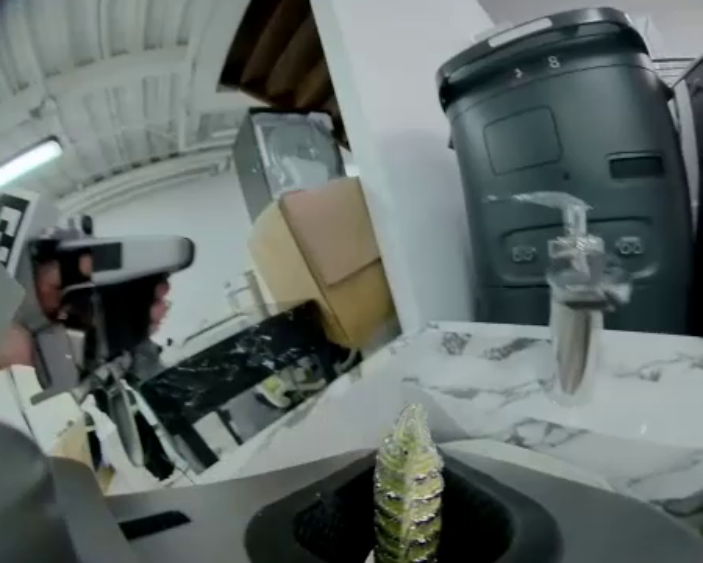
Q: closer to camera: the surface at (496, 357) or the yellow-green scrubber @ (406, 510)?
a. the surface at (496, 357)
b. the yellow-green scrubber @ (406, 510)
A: b
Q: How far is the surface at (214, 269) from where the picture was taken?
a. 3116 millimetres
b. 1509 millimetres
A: a
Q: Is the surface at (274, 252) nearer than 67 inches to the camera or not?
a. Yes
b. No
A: a
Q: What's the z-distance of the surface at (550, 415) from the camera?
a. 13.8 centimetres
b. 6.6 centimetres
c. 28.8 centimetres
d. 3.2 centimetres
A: a
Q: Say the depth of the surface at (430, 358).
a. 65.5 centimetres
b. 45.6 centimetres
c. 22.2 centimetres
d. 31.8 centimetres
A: d
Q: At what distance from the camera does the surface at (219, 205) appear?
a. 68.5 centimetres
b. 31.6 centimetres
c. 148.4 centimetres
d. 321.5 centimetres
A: d
